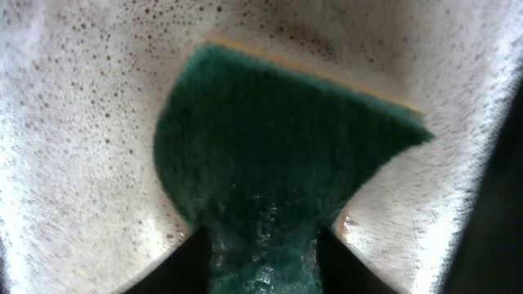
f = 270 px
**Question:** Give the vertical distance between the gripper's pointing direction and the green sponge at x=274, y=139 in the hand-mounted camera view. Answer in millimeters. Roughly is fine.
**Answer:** up: 39 millimetres

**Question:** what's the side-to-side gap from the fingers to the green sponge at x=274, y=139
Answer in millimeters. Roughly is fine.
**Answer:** right: 4 millimetres

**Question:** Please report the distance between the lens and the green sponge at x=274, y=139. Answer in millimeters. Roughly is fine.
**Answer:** about 81 millimetres

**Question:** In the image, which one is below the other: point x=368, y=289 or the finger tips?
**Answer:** point x=368, y=289

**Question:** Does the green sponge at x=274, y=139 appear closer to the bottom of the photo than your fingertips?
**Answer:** no

